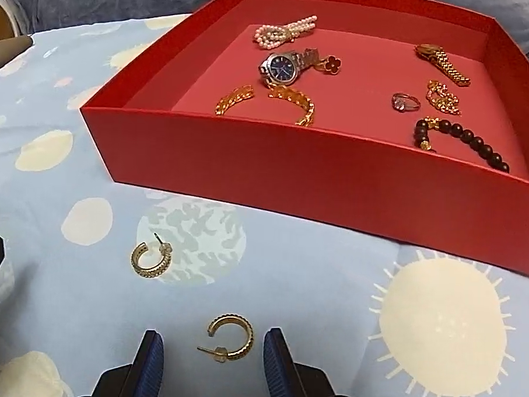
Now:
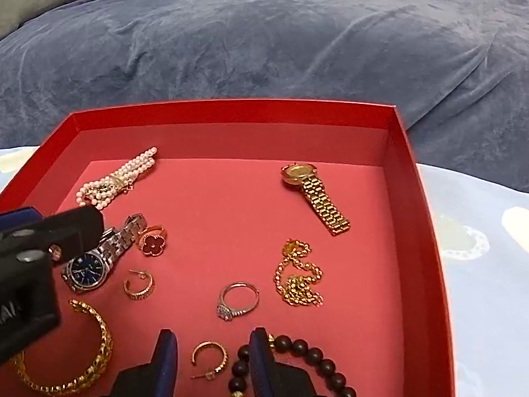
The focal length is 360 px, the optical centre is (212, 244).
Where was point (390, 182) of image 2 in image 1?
[492, 70]
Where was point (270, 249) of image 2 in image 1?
[418, 84]
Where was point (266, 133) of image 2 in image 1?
[403, 20]
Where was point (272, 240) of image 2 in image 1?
[417, 80]
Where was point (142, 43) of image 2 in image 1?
out of view
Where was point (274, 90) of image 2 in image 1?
hidden
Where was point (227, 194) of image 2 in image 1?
[377, 53]
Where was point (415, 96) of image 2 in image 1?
hidden
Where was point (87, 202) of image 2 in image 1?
[261, 42]
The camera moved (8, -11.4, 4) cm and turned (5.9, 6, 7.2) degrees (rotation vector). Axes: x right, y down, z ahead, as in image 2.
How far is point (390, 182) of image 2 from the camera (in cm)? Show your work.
In image 1: (492, 70)
Lens distortion: too large to triangulate
Depth by eye ≈ 20.6 cm
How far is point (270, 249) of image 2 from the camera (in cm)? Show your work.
In image 1: (418, 84)
Lens distortion: too large to triangulate
Depth by eye ≈ 20.0 cm
